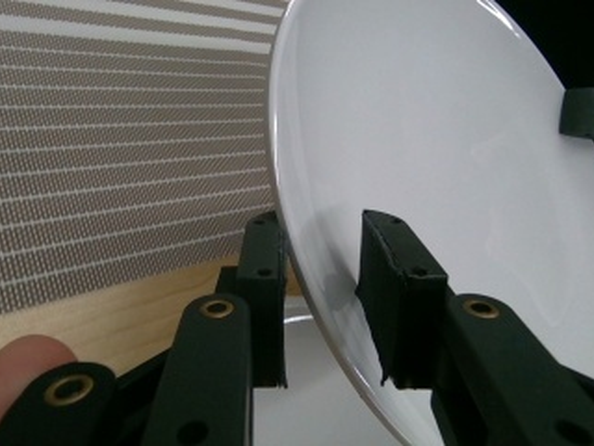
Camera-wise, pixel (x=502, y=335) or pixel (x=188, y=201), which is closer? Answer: That would be pixel (x=502, y=335).
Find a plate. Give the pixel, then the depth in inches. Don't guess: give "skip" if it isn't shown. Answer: (x=453, y=168), 7 inches
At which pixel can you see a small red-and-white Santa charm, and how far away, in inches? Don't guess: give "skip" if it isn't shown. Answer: skip
